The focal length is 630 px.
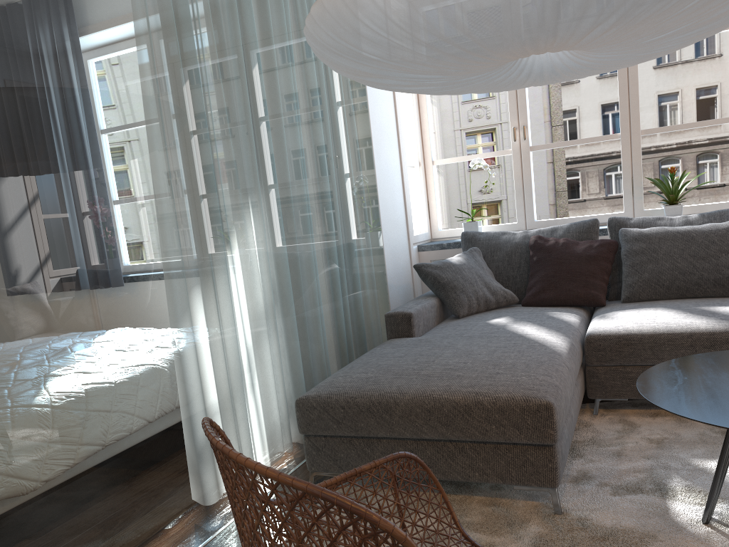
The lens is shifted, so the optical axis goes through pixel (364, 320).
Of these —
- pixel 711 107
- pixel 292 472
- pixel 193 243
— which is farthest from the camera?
pixel 711 107

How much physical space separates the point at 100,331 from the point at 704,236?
2960 millimetres

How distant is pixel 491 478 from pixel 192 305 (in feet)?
3.89

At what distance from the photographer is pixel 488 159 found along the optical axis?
197 ft

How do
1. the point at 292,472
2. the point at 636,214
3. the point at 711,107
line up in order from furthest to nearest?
the point at 711,107 > the point at 636,214 > the point at 292,472

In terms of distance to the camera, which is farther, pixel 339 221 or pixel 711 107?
pixel 711 107

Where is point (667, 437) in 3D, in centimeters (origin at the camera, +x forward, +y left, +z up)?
(260, -125, -48)

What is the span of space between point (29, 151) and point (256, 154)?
1.07 metres

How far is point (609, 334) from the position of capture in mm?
2854

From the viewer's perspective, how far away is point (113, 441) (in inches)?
72.0

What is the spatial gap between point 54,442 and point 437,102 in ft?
210

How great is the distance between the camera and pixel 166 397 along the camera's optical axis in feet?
6.69

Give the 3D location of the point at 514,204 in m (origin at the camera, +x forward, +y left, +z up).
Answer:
(59.52, -14.17, 10.97)

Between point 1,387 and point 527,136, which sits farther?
point 527,136

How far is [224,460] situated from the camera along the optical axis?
1043 millimetres

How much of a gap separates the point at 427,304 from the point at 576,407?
107 centimetres

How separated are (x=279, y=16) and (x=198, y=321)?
1.48 metres

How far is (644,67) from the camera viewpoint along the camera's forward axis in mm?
52091

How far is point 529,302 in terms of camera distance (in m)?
3.56

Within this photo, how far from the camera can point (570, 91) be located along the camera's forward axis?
5591cm

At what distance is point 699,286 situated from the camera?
322 centimetres

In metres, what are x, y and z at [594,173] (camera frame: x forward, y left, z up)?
(56.04, -20.50, 13.12)

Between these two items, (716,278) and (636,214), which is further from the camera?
(636,214)
